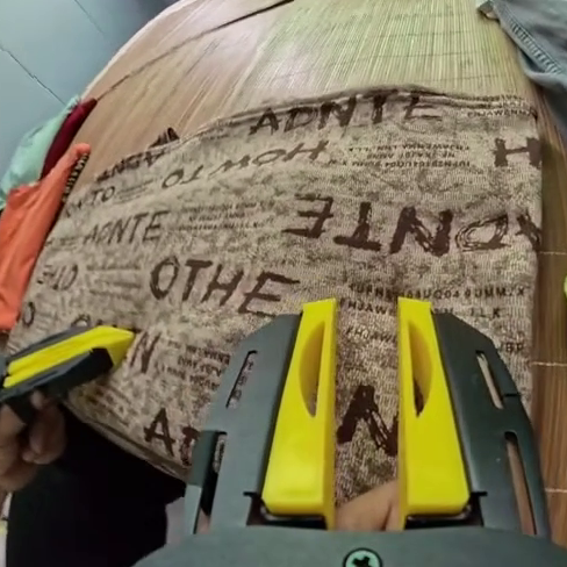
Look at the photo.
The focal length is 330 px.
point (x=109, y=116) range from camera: 26.8 in.
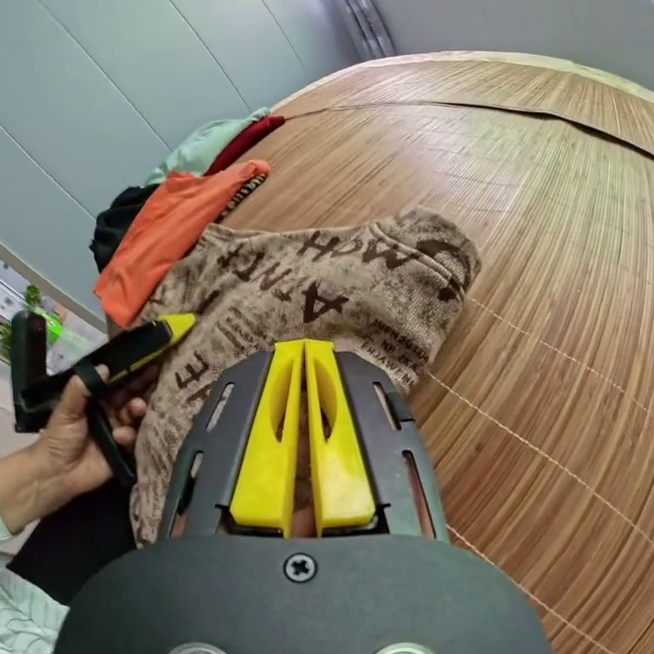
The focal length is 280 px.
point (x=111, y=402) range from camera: 8.2 in.
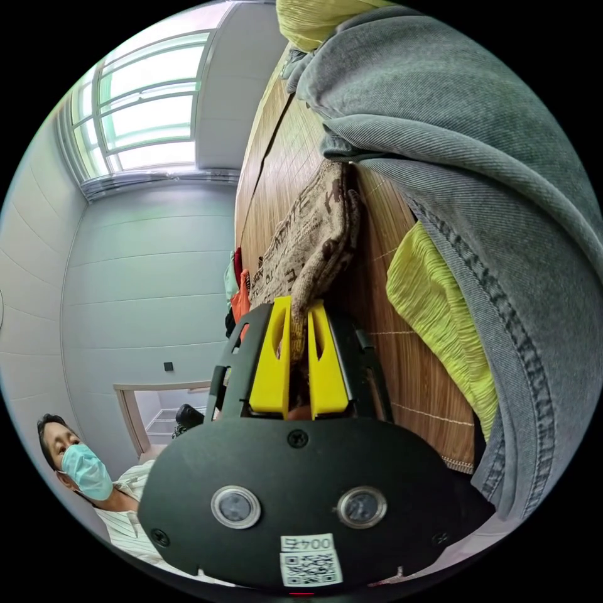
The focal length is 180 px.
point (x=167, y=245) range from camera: 65.4 in.
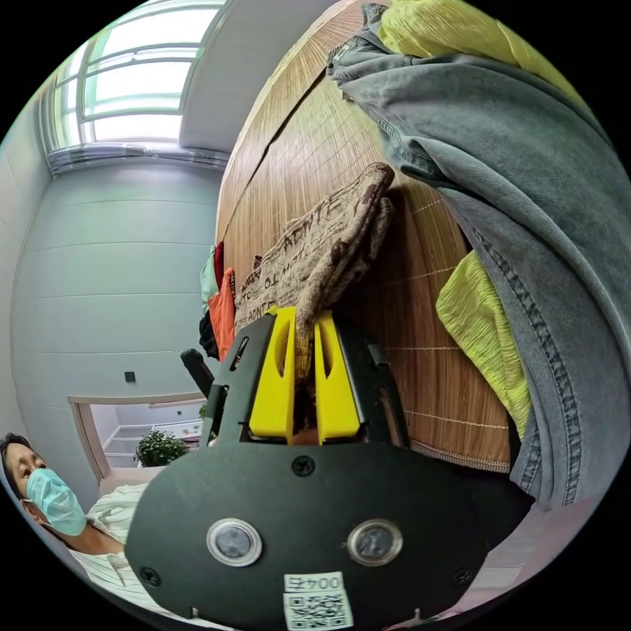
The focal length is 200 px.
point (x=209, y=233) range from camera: 72.0 in.
